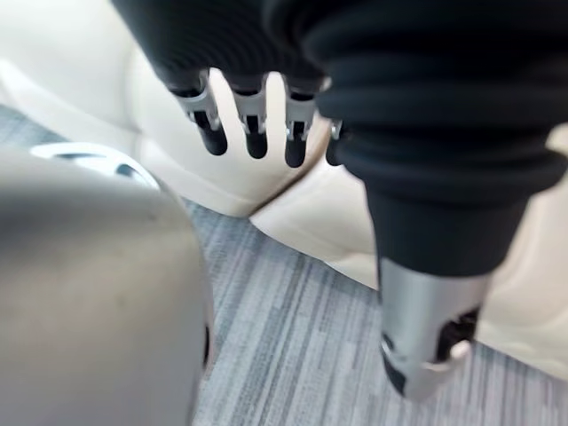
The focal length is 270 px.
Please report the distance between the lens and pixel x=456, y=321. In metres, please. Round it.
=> 0.07 metres
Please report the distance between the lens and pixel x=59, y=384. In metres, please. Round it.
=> 0.09 metres
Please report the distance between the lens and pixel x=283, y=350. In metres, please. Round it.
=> 0.62 metres
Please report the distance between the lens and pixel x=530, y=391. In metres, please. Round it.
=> 0.91 metres
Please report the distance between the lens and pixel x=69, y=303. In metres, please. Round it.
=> 0.10 metres
